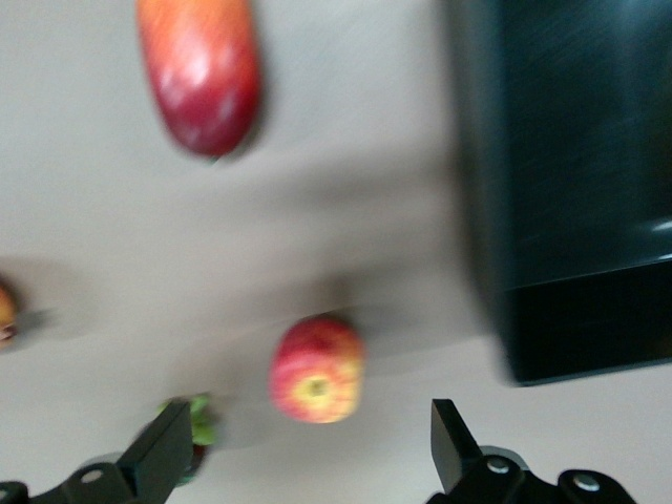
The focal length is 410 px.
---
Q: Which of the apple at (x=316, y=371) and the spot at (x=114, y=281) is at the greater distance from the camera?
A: the spot at (x=114, y=281)
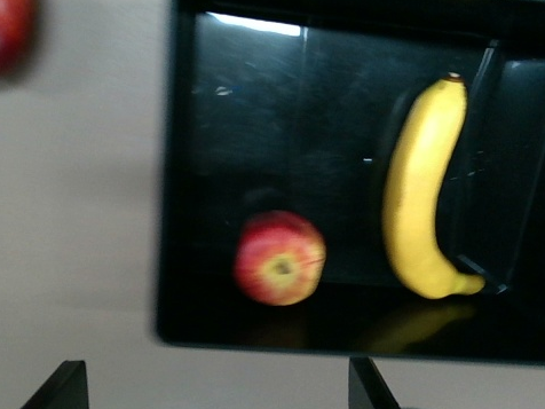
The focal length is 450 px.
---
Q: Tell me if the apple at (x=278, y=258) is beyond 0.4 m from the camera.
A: no
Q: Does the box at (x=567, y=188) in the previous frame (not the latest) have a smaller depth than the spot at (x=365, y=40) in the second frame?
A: yes
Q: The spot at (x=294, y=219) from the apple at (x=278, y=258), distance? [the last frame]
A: ~0.038 m
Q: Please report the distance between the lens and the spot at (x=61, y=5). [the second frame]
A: ~0.320 m
